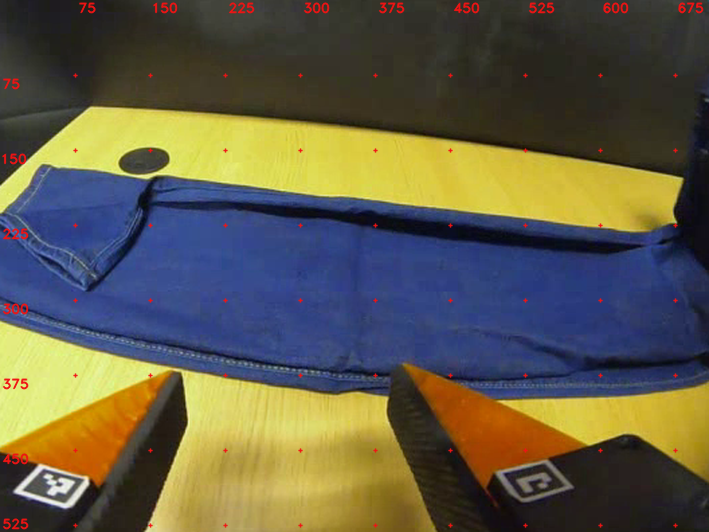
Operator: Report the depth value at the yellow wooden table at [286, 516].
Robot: 19.2 cm
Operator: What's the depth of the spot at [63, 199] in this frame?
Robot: 29.9 cm
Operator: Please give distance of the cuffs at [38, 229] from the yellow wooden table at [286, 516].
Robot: 28.6 cm
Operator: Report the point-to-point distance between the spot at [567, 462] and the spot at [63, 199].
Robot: 38.3 cm
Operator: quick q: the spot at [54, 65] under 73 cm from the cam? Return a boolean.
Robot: true
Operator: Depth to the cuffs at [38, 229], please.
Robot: 26.4 cm
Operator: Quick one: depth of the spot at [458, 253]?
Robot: 35.8 cm
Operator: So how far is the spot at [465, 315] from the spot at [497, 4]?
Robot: 37.0 cm
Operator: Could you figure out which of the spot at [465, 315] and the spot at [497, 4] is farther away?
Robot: the spot at [497, 4]
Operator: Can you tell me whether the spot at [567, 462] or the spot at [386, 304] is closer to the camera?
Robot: the spot at [567, 462]
